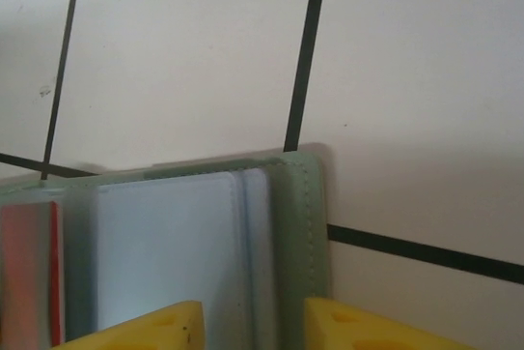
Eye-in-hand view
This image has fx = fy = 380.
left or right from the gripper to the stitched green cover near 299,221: right
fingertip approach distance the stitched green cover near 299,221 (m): 0.016
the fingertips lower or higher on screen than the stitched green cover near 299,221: lower
